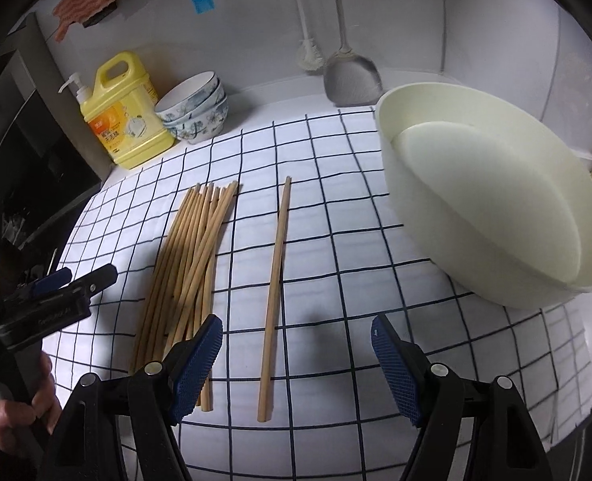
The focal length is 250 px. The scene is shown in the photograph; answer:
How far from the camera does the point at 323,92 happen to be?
405 mm

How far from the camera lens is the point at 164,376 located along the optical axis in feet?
0.217

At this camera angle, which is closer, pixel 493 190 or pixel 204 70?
pixel 493 190

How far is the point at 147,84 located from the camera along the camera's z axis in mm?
295

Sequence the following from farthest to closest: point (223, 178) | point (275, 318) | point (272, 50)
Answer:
point (272, 50) > point (223, 178) > point (275, 318)

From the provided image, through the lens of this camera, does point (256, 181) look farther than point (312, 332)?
Yes

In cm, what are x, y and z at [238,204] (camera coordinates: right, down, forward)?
(-6.3, -4.0, 26.4)

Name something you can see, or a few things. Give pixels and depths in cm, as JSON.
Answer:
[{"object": "cream basin", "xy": [415, 196], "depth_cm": 15.0}, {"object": "single chopstick", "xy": [273, 304], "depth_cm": 18.9}]

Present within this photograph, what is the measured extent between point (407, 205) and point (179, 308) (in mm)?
214

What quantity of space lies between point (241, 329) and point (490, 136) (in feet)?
1.260

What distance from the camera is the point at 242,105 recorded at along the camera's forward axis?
411 mm

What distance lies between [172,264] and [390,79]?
489mm

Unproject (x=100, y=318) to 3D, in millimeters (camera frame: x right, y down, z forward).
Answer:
(-234, 86, 213)

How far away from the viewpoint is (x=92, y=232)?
0.307 m

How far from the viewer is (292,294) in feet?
0.637

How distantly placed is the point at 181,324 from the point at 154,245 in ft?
0.379

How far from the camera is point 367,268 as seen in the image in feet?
0.641

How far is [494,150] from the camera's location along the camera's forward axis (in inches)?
8.71
